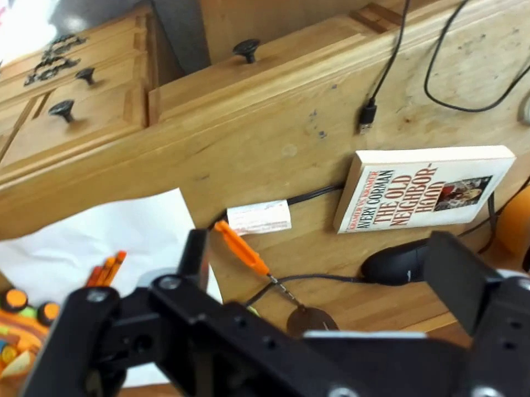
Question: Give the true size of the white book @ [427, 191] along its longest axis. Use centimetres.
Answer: I make the white book @ [427, 191] about 18.0 centimetres.

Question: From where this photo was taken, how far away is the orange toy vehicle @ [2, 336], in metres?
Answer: It's roughly 0.444 metres from the lens.

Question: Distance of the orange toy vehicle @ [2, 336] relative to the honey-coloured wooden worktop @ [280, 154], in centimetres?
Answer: It comes to 36.2 centimetres.

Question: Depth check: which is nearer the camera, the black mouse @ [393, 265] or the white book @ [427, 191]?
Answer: The white book is nearer the lens.

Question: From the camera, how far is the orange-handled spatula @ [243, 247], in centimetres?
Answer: About 45.6 centimetres from the camera.

